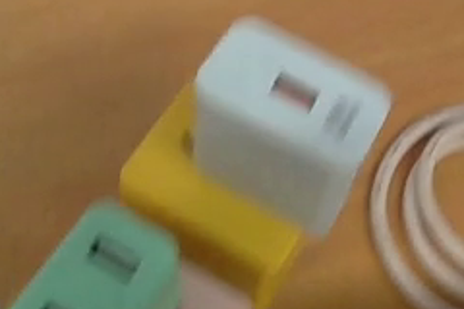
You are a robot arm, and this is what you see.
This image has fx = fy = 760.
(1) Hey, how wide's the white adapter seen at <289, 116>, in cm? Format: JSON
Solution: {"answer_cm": 5.0}
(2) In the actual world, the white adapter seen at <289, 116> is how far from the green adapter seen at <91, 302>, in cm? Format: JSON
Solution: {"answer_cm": 6.6}
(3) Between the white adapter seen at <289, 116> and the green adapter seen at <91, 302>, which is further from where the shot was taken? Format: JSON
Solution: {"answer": "white adapter"}
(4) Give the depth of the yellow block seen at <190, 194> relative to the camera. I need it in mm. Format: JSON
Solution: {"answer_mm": 235}
